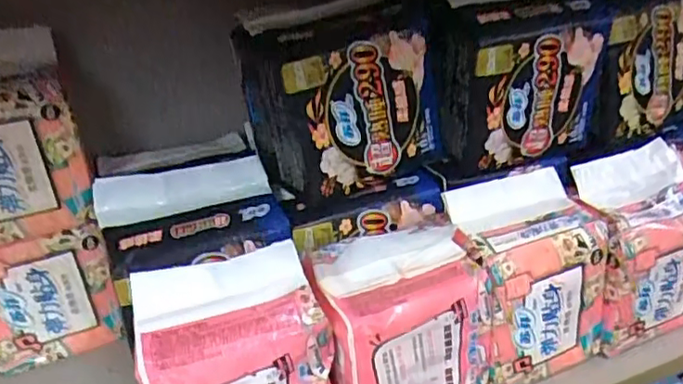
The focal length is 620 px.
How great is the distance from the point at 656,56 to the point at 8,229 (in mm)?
480

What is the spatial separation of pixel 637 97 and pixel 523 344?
22.1cm

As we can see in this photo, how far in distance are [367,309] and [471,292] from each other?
0.203ft

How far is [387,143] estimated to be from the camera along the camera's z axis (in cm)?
42.9

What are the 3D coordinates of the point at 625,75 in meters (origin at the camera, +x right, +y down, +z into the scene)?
(0.215, -0.088, 0.456)

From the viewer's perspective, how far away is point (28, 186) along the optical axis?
0.421m

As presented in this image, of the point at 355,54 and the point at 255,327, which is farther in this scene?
the point at 355,54

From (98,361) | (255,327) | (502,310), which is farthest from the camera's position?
(98,361)

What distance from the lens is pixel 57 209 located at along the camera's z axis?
435mm

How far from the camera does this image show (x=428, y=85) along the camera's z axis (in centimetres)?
43.1

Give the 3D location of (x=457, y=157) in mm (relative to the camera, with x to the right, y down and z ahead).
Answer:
(86, -26, 454)

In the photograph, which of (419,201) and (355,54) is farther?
(419,201)

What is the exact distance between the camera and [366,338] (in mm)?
329

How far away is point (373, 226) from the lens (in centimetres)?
43.4

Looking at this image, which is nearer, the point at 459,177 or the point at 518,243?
the point at 518,243

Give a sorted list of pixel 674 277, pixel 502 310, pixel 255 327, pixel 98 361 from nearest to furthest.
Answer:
1. pixel 255 327
2. pixel 502 310
3. pixel 674 277
4. pixel 98 361

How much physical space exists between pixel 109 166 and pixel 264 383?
0.812ft

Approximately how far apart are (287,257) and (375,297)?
0.177 ft

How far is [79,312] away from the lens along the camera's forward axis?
46.4 centimetres

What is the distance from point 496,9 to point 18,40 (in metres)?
0.316

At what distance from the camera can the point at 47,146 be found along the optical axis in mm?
416

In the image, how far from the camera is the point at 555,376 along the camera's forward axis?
1.356 feet

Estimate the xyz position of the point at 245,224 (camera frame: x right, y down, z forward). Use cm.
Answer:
(-6.2, 2.2, 40.8)
